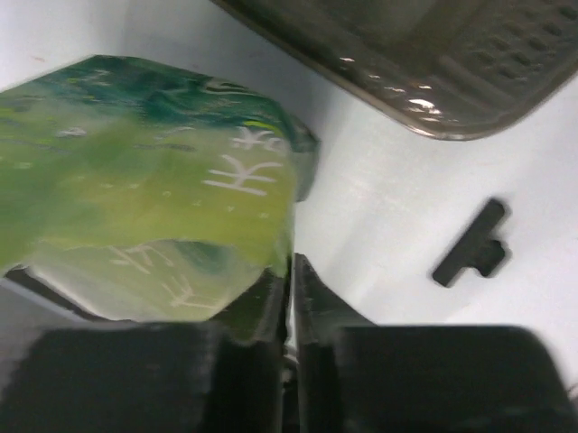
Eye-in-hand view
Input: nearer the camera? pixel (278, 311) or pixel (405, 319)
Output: The nearer one is pixel (278, 311).
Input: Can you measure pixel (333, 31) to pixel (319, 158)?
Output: 135 mm or so.
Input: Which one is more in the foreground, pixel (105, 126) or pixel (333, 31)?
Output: Closer: pixel (105, 126)
